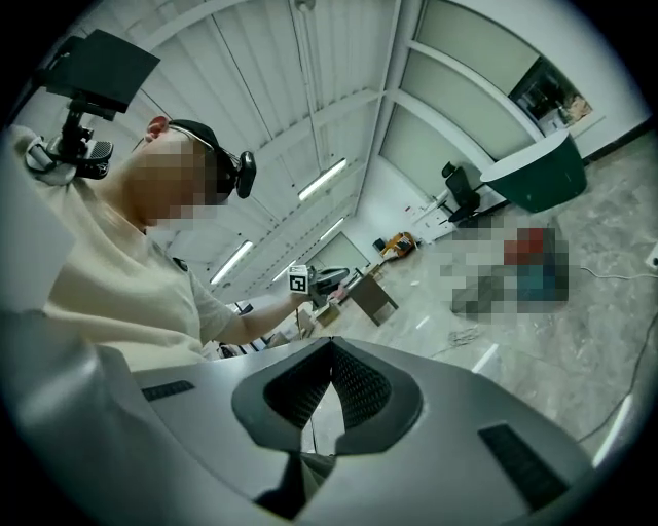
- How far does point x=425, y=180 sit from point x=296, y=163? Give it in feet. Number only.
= 9.0
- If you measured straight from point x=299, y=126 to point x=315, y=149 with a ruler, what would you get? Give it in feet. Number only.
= 2.1
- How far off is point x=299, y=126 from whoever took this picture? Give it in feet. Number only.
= 5.5
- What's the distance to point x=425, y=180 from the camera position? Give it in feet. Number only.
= 9.5
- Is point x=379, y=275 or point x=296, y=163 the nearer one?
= point x=296, y=163
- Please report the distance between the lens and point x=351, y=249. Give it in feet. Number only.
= 20.5
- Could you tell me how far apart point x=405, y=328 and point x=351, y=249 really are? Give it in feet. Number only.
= 15.6
